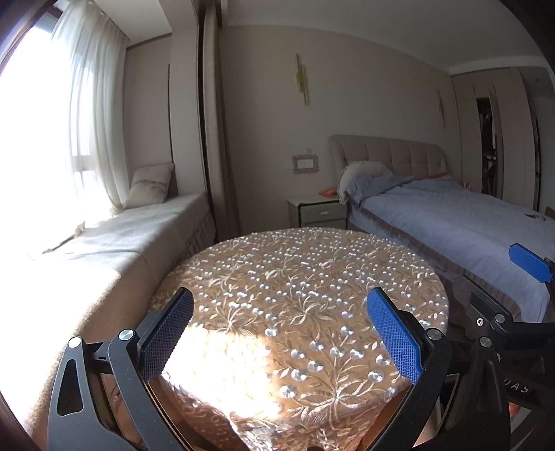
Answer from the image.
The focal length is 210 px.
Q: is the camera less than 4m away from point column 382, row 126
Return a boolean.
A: True
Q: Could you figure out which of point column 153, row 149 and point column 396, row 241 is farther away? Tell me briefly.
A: I'd go with point column 153, row 149.
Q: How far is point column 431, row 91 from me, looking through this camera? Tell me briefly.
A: Roughly 2.01m.
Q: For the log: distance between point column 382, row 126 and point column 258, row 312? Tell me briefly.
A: Roughly 2.52m in a straight line.
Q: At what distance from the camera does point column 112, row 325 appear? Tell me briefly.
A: 0.28m or so.
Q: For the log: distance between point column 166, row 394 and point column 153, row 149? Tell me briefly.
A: Around 1.76m.
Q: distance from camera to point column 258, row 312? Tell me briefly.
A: I'd say 0.41m.
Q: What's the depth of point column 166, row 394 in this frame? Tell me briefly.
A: The depth is 0.27m.
